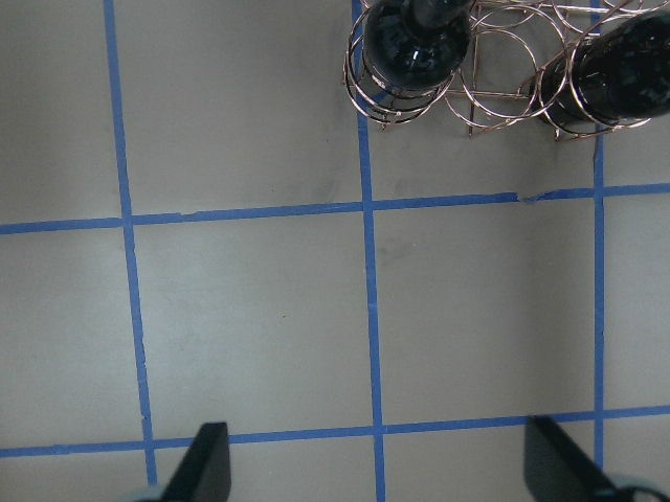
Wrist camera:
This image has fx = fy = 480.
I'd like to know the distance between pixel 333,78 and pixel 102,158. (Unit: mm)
246 mm
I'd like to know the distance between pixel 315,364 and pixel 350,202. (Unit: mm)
175 mm
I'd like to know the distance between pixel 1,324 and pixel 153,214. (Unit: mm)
199 mm
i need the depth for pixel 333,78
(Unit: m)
0.482 m
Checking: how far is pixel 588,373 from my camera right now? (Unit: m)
0.517 m
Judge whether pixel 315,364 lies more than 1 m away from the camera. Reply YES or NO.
NO
